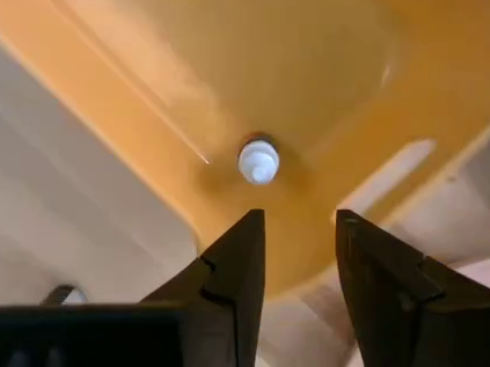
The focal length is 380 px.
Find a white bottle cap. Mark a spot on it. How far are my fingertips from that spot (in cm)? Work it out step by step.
Where the fingertips would meet: at (304, 223), depth ~ 10.9 cm
White bottle cap: at (257, 158), depth ~ 18.2 cm
Forward = object depth - fingertip depth = 18.2 - 10.9 = 7.3 cm
Right of the fingertips ~ -1.5 cm
Down from the fingertips ~ -1.9 cm
Distance = sqrt(forward**2 + right**2 + down**2) = sqrt(7.3**2 + (-1.5)**2 + (-1.9)**2) = 7.7 cm
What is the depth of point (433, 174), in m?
0.163
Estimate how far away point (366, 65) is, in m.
0.194
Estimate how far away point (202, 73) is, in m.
0.192
